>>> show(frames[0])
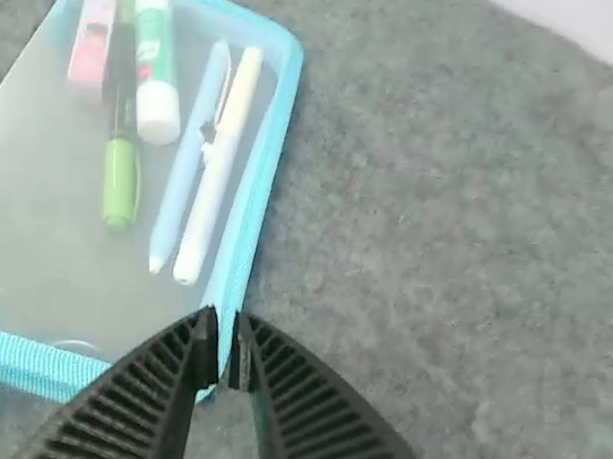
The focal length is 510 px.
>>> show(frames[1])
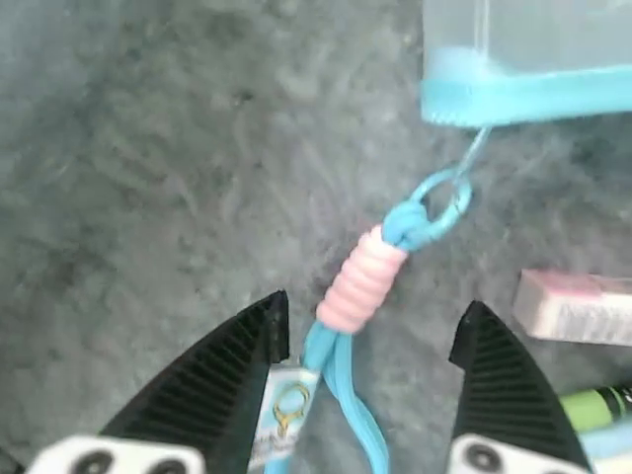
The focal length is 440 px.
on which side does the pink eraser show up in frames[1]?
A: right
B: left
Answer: A
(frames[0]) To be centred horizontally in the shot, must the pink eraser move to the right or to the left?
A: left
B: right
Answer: B
